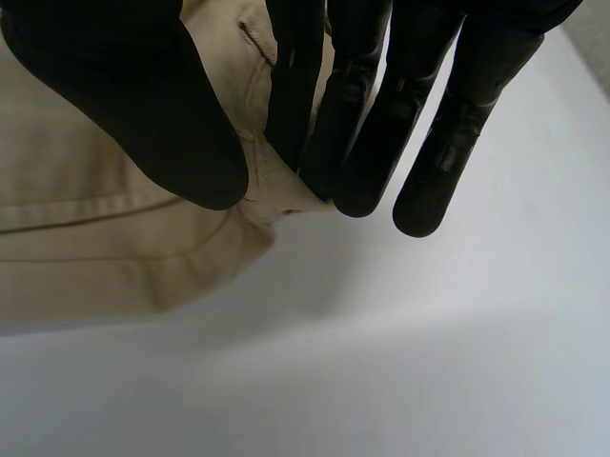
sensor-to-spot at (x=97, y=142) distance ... 6 inches
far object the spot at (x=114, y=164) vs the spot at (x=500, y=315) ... the spot at (x=500, y=315)
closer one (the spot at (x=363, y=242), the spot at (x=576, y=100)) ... the spot at (x=363, y=242)
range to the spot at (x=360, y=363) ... 7 inches
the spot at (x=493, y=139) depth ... 13 inches
